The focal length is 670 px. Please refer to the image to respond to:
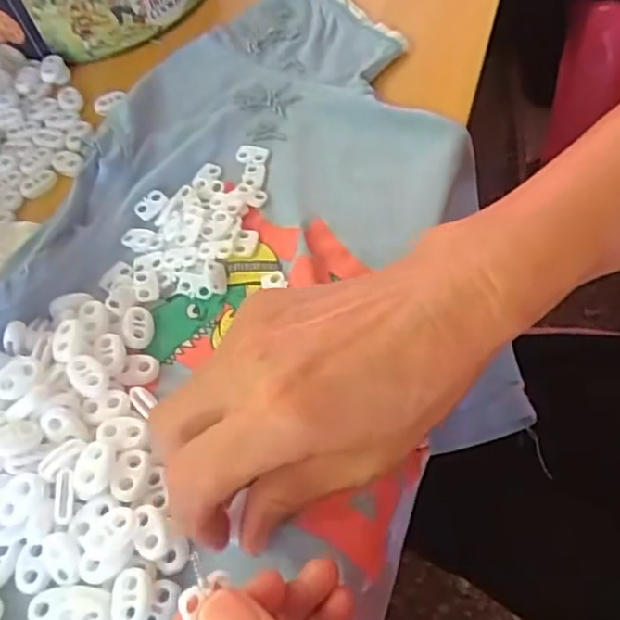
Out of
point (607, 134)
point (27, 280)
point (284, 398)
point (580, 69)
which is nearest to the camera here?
point (284, 398)

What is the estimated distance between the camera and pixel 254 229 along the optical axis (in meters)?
0.361

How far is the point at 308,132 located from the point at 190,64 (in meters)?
0.102

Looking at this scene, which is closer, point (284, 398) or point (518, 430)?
point (284, 398)

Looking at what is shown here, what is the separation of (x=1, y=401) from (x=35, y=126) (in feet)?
0.669

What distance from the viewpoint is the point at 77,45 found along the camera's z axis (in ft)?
1.475

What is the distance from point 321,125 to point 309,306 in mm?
183

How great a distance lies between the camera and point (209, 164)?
38.8 cm

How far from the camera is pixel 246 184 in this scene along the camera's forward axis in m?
0.376

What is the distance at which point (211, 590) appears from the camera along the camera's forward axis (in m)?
0.204

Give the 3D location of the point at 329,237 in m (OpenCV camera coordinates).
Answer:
(0.010, -0.038, 0.355)

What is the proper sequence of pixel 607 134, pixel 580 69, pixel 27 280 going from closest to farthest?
pixel 607 134 < pixel 27 280 < pixel 580 69

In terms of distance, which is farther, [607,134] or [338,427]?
[607,134]

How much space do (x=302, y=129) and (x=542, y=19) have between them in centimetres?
52.8

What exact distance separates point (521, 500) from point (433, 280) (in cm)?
22.6

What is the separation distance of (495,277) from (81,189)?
23.9 cm

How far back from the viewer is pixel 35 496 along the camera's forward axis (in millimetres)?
278

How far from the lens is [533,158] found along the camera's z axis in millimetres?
1010

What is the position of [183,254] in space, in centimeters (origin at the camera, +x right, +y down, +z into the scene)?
(-6.7, -2.9, 35.1)

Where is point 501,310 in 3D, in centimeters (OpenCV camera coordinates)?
(6.8, 0.0, 23.9)

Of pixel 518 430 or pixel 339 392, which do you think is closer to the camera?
pixel 339 392

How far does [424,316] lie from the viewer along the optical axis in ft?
0.767

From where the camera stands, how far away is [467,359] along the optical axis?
0.236 metres
